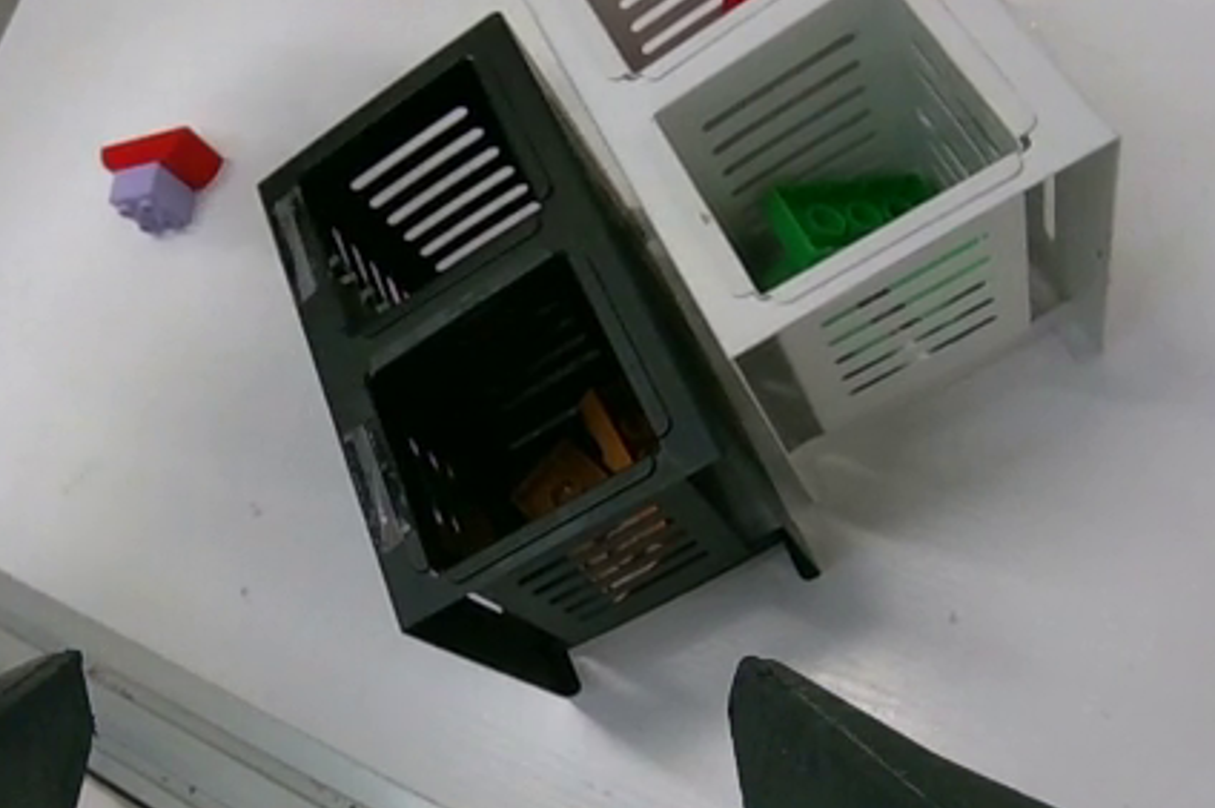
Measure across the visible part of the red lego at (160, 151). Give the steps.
Real size ≈ 5.5 cm
Opposite edges: (121, 143), (222, 164)
Size in pixels = sqrt((222 - 121)^2 + (164 - 143)^2) = 103 px
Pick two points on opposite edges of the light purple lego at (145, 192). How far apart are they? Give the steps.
Real size ≈ 4.4 cm
Opposite edges: (119, 173), (188, 224)
Size in pixels = sqrt((188 - 119)^2 + (224 - 173)^2) = 86 px
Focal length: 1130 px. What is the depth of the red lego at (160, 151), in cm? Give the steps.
Depth = focal length * real size / size in pixels = 1130 * 5.5 / 103 = 60.3 cm
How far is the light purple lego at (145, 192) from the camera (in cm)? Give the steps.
Depth = focal length * real size / size in pixels = 1130 * 4.4 / 86 = 57.8 cm
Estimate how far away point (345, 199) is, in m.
0.414
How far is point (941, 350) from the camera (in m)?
0.364
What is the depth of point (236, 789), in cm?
50.7
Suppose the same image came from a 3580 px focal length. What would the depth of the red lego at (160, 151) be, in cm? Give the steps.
Depth = focal length * real size / size in pixels = 3580 * 5.5 / 103 = 191.2 cm
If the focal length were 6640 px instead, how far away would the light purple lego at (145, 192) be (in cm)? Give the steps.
Depth = focal length * real size / size in pixels = 6640 * 4.4 / 86 = 339.7 cm
